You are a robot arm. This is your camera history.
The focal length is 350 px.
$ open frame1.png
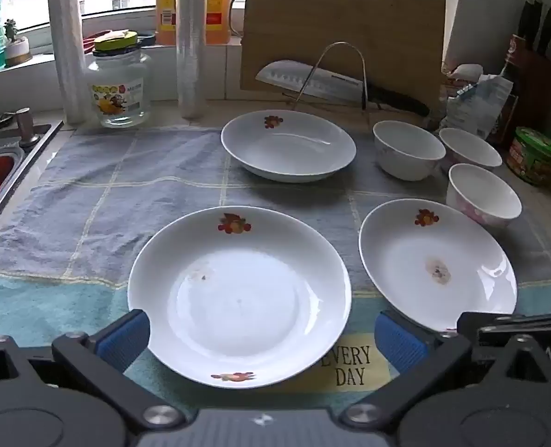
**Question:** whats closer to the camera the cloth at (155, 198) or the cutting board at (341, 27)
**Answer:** cloth

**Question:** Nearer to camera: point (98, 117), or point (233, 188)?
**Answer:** point (233, 188)

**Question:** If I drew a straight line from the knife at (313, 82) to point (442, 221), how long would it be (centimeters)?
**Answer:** 29.8

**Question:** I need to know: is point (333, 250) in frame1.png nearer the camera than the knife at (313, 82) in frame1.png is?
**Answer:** yes

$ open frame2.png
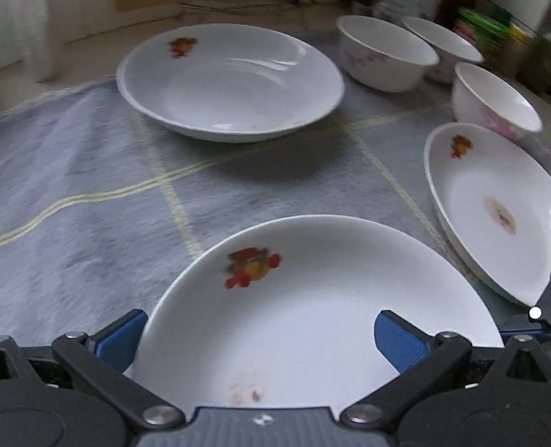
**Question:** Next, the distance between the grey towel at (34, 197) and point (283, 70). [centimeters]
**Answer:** 23.9

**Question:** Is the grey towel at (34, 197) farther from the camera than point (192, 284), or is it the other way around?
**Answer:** grey towel at (34, 197)

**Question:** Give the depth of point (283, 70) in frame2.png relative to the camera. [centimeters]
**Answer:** 30.1

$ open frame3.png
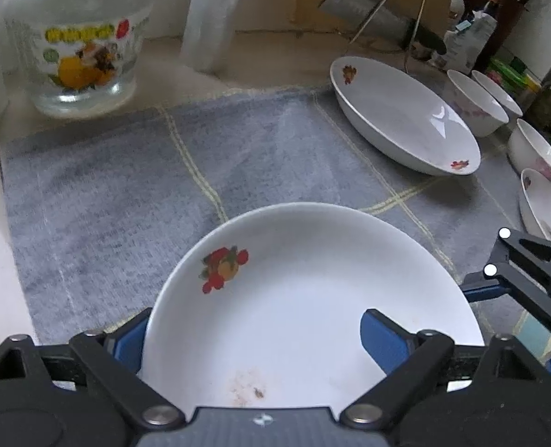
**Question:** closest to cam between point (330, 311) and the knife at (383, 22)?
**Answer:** point (330, 311)

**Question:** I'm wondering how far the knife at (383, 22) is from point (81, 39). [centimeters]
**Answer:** 35.4

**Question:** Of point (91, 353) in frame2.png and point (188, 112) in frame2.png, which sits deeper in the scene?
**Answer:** point (188, 112) in frame2.png

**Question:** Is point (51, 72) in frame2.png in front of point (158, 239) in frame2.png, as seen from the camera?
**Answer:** no

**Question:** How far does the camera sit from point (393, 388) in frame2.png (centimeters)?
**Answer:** 6.8

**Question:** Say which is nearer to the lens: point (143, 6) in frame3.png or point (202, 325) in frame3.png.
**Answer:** point (202, 325) in frame3.png

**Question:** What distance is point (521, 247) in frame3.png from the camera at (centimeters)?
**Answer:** 17.5

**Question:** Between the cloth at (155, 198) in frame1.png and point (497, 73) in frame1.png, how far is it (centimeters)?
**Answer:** 72.3

